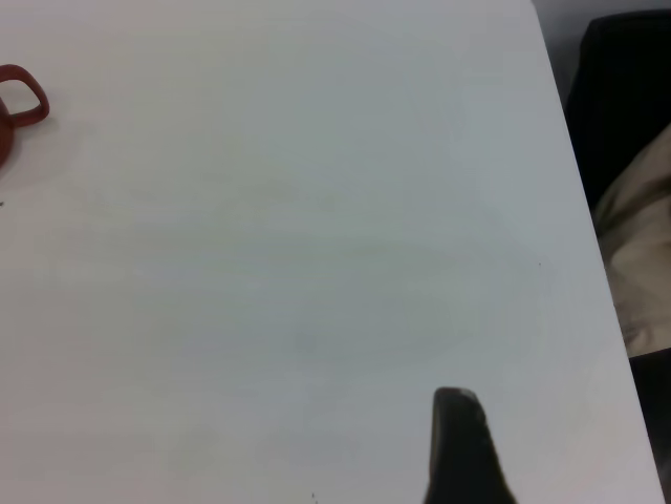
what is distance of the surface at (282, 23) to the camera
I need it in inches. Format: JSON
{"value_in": 25.6}
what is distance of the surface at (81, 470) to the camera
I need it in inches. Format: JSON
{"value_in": 16.4}
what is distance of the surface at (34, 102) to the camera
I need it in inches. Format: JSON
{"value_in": 22.2}
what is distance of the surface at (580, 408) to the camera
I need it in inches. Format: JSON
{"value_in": 18.3}
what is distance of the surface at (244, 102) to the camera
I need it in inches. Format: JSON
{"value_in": 23.3}
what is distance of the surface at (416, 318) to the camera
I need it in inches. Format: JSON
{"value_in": 19.3}
